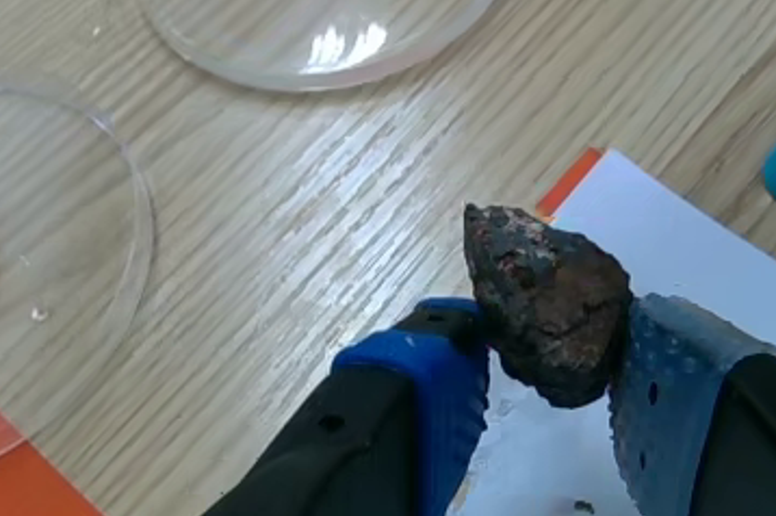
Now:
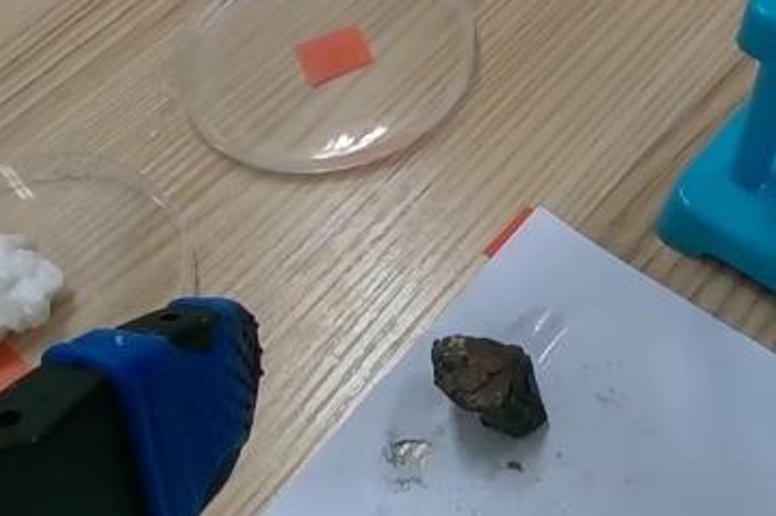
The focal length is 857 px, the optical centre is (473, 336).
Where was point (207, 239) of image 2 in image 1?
[167, 180]
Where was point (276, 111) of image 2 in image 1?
[257, 6]
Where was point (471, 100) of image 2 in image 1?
out of view
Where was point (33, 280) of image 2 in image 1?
out of view
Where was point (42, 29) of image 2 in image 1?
out of view
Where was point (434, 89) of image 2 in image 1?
out of view
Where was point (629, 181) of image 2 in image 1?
[726, 112]
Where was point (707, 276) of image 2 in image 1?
out of view
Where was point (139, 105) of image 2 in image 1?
out of view
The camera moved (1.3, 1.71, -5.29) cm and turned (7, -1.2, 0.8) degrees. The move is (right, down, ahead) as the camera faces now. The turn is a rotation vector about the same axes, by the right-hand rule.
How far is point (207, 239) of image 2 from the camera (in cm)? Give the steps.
Same point in image 1: (167, 180)
Lens distortion: small
Corrected for the turn = (167, 180) rotated by (-7, 1.2, -0.8) degrees = (190, 291)
Parallax in y = 291 - 239 = 52 px
Pixels from centre = 291 - 336 = -45 px
Depth = (focal length · move down - pixels from centre · move ahead) / parallax = (857 · 1.71 - (-45) · (-5.29)) / 52 = (1465.47 - 238.05) / 52 = 1227.42 / 52 = 23.6 cm
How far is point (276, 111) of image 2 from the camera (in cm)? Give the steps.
Same point in image 1: (257, 6)
Lens distortion: small
Corrected for the turn = (257, 6) rotated by (-7, 1.2, -0.8) degrees = (280, 125)
Parallax in y = 125 - 111 = 14 px
Pixels from centre = 125 - 336 = -211 px
Depth = (focal length · move down - pixels from centre · move ahead) / parallax = (857 · 1.71 - (-211) · (-5.29)) / 14 = (1465.47 - 1116.19) / 14 = 349.28 / 14 = 24.9 cm
